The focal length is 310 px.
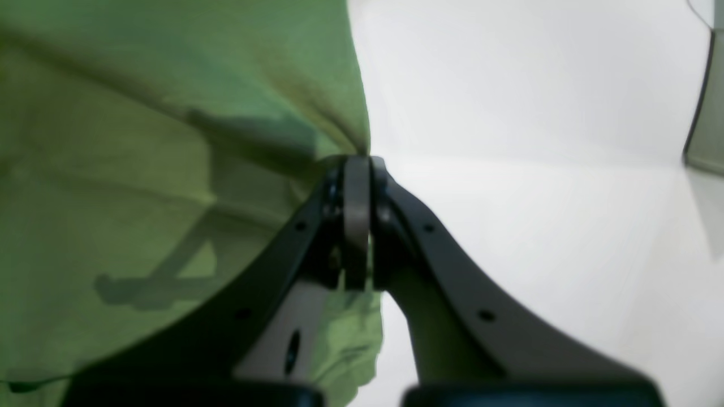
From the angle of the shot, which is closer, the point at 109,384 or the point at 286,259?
the point at 109,384

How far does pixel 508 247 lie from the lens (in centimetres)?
21.7

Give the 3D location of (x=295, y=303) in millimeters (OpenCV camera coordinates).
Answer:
(-15, 22, 70)

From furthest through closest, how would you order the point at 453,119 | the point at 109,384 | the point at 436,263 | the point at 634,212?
the point at 634,212 → the point at 453,119 → the point at 436,263 → the point at 109,384

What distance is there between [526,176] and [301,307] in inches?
7.27

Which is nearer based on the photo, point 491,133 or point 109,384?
point 109,384

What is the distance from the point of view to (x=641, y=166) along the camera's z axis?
235mm

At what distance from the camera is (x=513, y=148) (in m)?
0.196

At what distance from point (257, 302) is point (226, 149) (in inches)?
3.97

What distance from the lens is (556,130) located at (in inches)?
7.94

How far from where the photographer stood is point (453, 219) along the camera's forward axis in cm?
19.8

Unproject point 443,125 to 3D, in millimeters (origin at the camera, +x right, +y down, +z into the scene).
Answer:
(47, -45, 179)

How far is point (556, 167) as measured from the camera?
0.690ft

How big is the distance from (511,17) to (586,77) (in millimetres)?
68

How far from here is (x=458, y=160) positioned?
18.8cm

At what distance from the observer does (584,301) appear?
0.256m

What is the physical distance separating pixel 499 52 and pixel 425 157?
0.241 feet

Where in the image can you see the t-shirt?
(141, 141)
